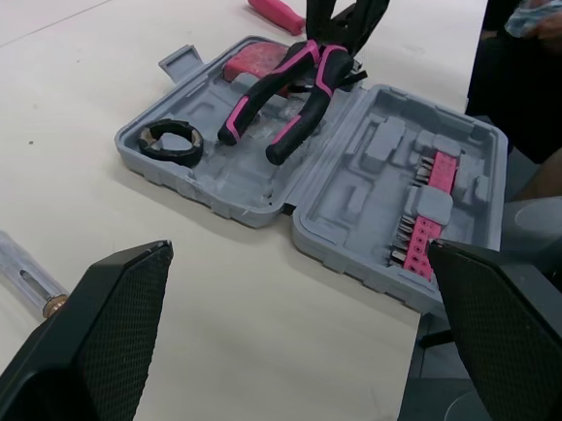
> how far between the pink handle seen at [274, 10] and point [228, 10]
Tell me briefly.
Roughly 2.3 in.
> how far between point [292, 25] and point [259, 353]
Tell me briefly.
Roughly 14.8 in.
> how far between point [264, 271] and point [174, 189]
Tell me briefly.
Roughly 3.3 in.
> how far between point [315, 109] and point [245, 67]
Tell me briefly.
Roughly 4.6 in.
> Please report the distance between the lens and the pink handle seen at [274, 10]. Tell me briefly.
It's roughly 17.5 in from the lens.
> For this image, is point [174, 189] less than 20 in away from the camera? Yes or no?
Yes.
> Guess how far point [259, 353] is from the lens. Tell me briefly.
Around 7.4 in.
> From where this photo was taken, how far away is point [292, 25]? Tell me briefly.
Roughly 17.1 in from the viewpoint.
